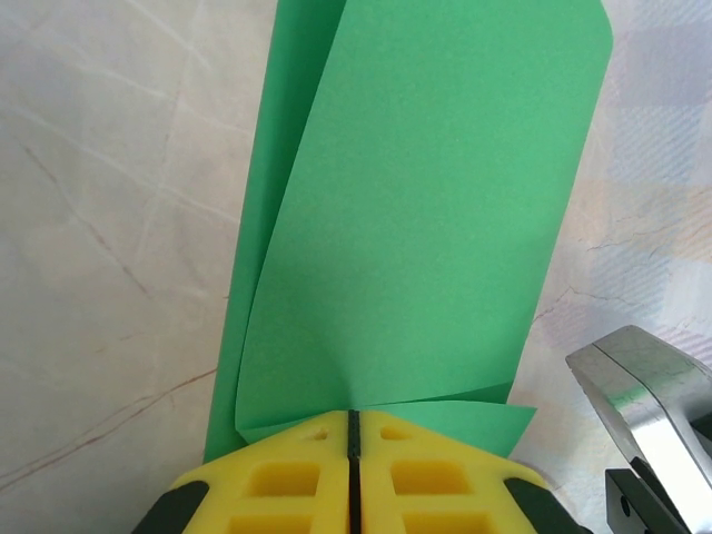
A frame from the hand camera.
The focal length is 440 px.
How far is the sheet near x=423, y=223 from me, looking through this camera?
9.6 cm
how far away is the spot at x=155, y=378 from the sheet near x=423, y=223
6.1 cm
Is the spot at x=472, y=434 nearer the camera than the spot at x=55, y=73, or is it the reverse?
the spot at x=55, y=73
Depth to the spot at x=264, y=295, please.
7.3 cm
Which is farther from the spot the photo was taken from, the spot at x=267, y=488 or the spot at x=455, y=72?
the spot at x=455, y=72
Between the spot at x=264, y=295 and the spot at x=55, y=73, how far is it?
4.1 cm
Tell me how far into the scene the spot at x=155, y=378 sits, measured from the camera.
6.4 cm
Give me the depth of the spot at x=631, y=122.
16.4 cm
